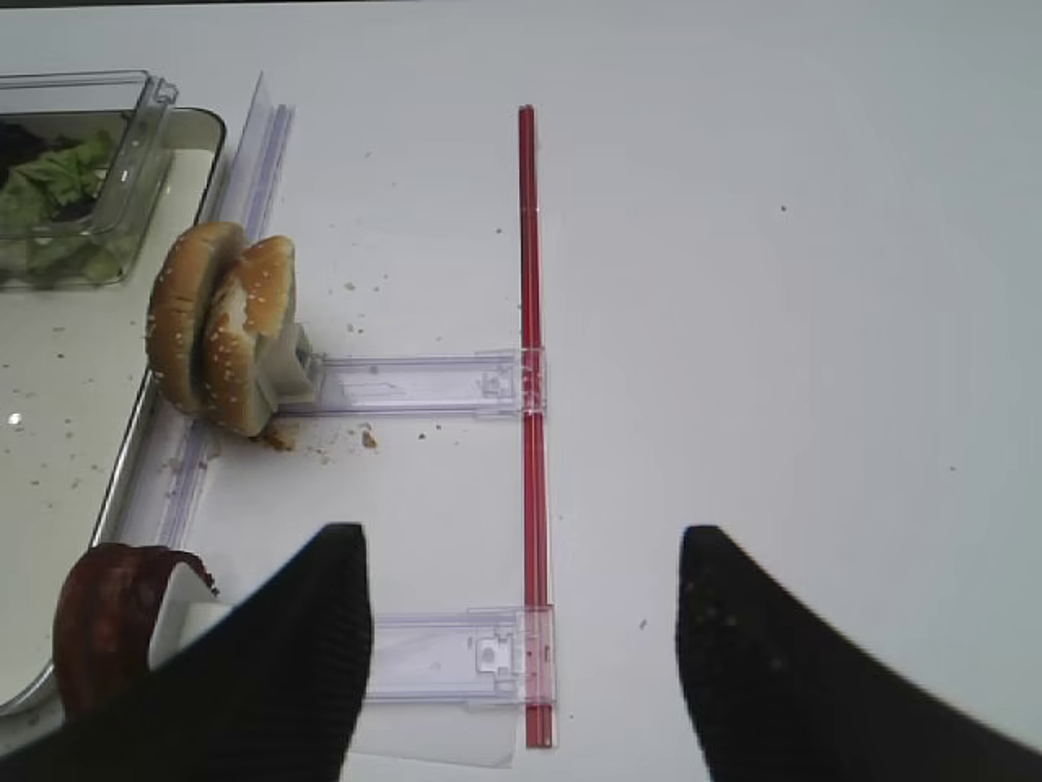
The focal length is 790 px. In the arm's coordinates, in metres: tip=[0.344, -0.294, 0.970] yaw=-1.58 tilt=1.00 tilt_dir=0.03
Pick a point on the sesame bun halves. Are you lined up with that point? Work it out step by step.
Sesame bun halves: pixel (220, 325)
Spot straight below the gripper: (555, 769)
Gap right in the image: about -0.128 m
Gap up in the image: about 0.148 m
Image right, in the arm's axes = (cos(yaw), sin(yaw)) = (cos(-1.58), sin(-1.58)) = (-0.009, -1.000)
Image up, in the arm's axes = (-sin(yaw), cos(yaw)) = (1.000, -0.009)
Move = gap right * image right + gap up * image up = -0.128 * (-0.009, -1.000) + 0.148 * (1.000, -0.009) = (0.149, 0.127) m
Goal = tip + move = (0.344, -0.294) + (0.149, 0.127) = (0.493, -0.167) m
Distance to move = sqrt(0.149^2 + 0.127^2) = 0.196 m
Lined up (within 0.02 m)? 0.196 >= 0.02, so no
